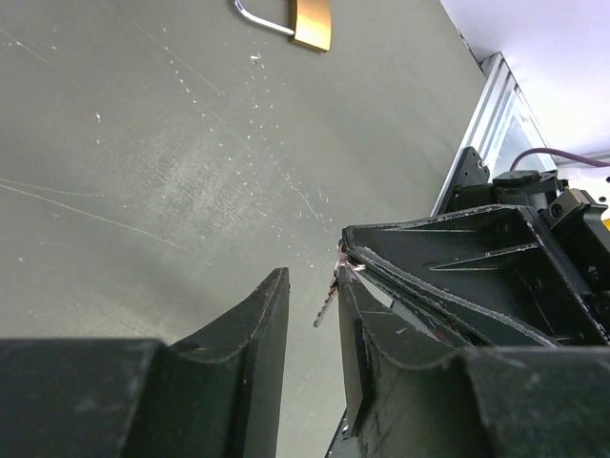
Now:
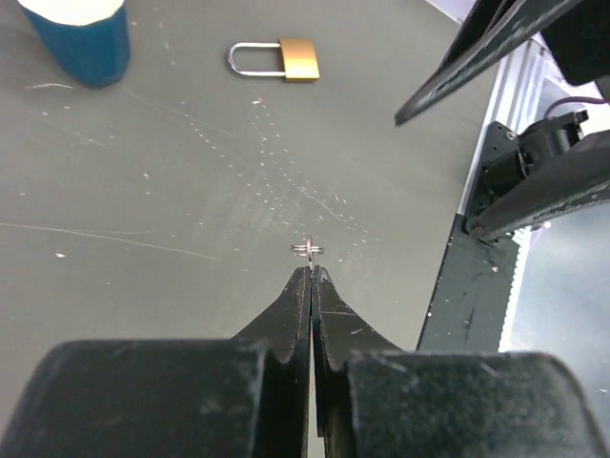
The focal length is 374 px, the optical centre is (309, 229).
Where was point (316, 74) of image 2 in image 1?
[327, 46]
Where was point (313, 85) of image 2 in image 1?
[319, 56]
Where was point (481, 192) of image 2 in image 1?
[447, 215]
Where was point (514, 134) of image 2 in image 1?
[483, 163]
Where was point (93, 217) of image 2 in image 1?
[8, 159]
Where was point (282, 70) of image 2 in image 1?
[290, 27]
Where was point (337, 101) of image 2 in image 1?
[340, 83]
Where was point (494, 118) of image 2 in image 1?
[469, 143]
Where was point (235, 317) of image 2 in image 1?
[188, 319]
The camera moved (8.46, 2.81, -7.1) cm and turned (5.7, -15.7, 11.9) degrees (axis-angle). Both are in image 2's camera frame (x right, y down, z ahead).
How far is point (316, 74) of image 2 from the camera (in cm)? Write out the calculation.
In image 1: (327, 46)
Lens distortion: small
Corrected for the turn = (327, 46) rotated by (-5.7, 15.7, -11.9) degrees = (395, 74)
Parallax in x = 395 - 316 = 79 px
Pixels from centre = 395 - 309 = 86 px
Depth = (focal length · move right - pixels from centre · move ahead) / parallax = (374 · 8.46 - 86 · (-7.1)) / 79 = (3164.04 - (-610.6)) / 79 = 3774.64 / 79 = 47.8 cm
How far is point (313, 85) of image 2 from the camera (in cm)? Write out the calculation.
In image 1: (319, 56)
Lens distortion: small
Corrected for the turn = (319, 56) rotated by (-5.7, 15.7, -11.9) degrees = (389, 86)
Parallax in x = 389 - 313 = 76 px
Pixels from centre = 389 - 309 = 80 px
Depth = (focal length · move right - pixels from centre · move ahead) / parallax = (374 · 8.46 - 80 · (-7.1)) / 76 = (3164.04 - (-568)) / 76 = 3732.04 / 76 = 49.1 cm
